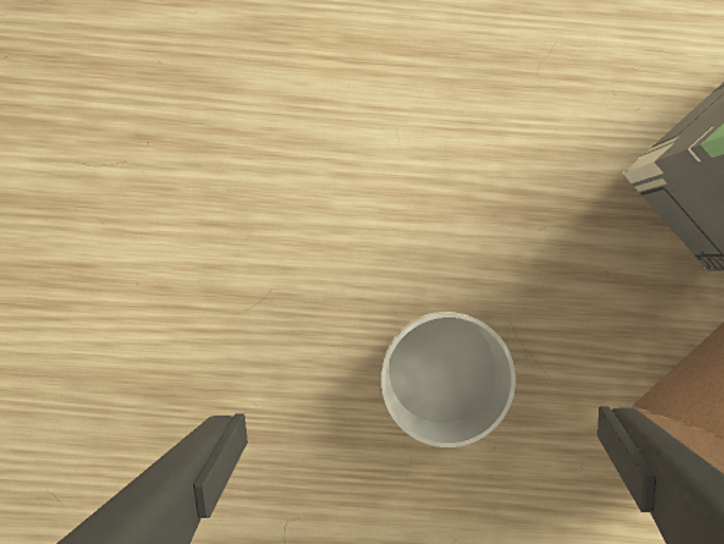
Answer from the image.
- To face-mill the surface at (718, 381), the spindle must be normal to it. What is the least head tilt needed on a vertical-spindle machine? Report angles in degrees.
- Roughly 80 deg
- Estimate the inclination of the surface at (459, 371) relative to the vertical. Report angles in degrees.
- Roughly 90 deg
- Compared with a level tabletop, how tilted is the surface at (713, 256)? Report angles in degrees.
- Roughly 90 deg
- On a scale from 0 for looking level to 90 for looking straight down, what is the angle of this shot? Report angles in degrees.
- Roughly 88 deg
